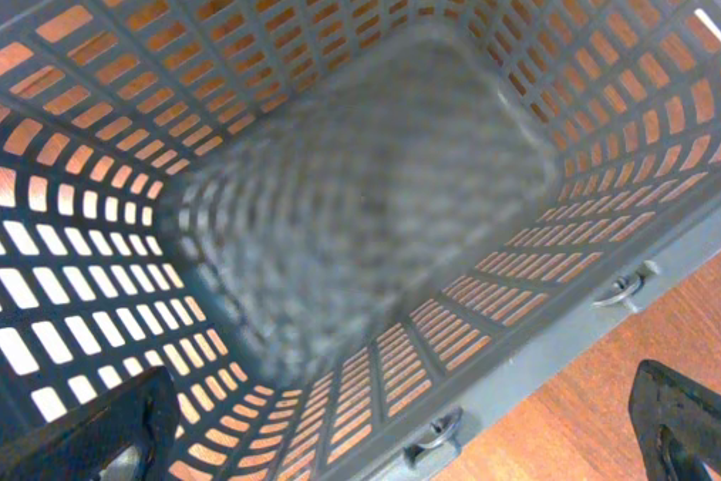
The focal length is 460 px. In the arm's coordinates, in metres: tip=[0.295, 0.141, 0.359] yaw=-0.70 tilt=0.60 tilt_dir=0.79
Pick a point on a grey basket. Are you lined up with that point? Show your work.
Grey basket: at (629, 106)
Going straight down, the gripper lands at: (387, 313)
Gap right in the picture: about 0.175 m
Gap up in the picture: about 0.158 m
Picture right, in the arm's axes = (cos(yaw), sin(yaw)) = (cos(-0.70), sin(-0.70)) = (0.765, -0.644)
Picture up, in the arm's axes = (-sin(yaw), cos(yaw)) = (0.644, 0.765)
Move = gap right * picture right + gap up * picture up = 0.175 * (0.765, -0.644) + 0.158 * (0.644, 0.765) = (0.236, 0.008) m
Goal = tip + move = (0.295, 0.141) + (0.236, 0.008) = (0.531, 0.149) m
Length of the move = sqrt(0.236^2 + 0.008^2) = 0.236 m
Lined up (within 0.02 m)? 0.236 >= 0.02, so no
